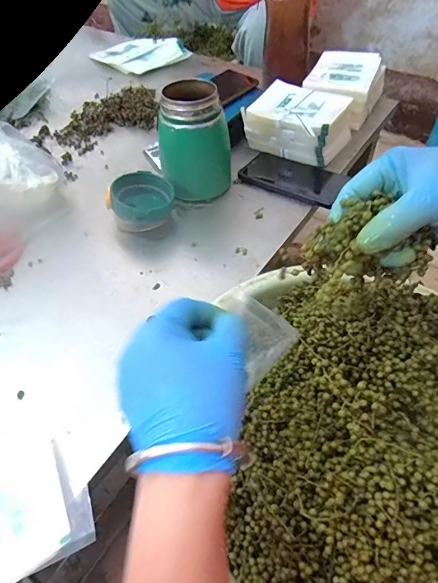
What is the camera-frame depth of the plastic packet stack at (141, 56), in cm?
93.7
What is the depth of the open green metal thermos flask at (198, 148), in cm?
57.9
